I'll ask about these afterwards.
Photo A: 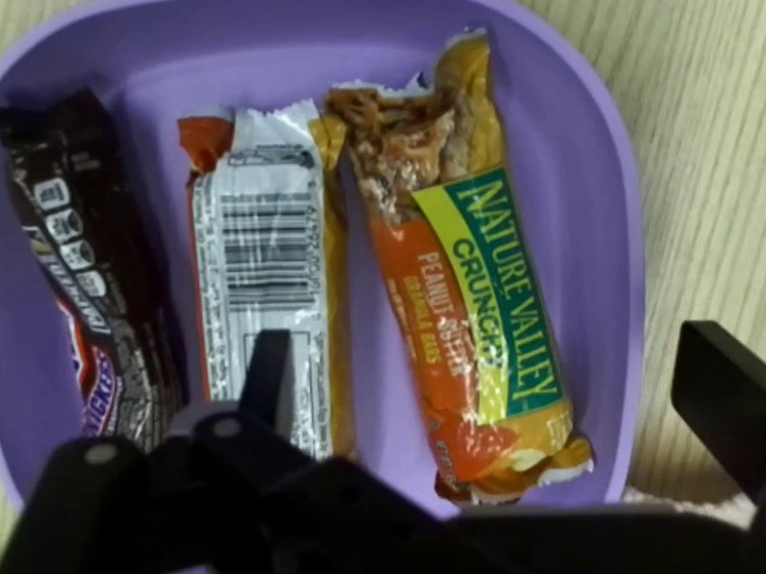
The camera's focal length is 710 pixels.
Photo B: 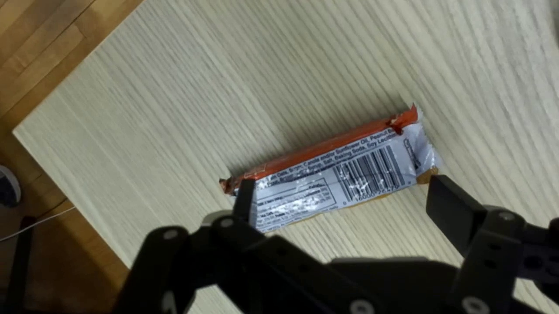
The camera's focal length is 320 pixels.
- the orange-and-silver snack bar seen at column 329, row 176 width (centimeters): 3.9
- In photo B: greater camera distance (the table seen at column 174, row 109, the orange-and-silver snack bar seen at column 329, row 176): table
